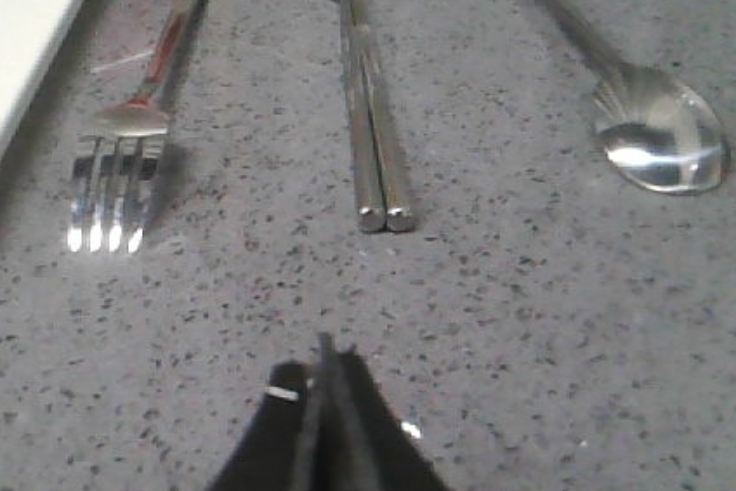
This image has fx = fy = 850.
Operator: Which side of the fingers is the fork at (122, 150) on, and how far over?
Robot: About 2.1 inches to the left.
